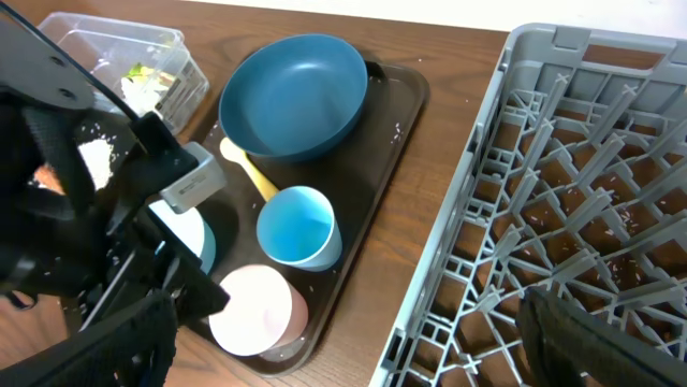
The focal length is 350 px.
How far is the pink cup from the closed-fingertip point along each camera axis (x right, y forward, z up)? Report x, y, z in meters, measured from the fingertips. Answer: (-0.068, 0.204, -0.077)
